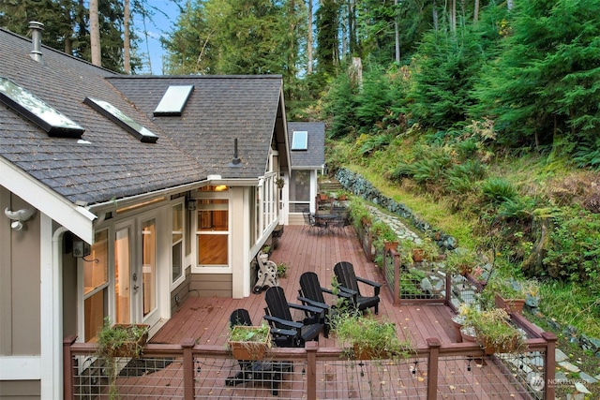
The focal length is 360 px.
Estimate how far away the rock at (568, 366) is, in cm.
478.5
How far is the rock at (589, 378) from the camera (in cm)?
455.5
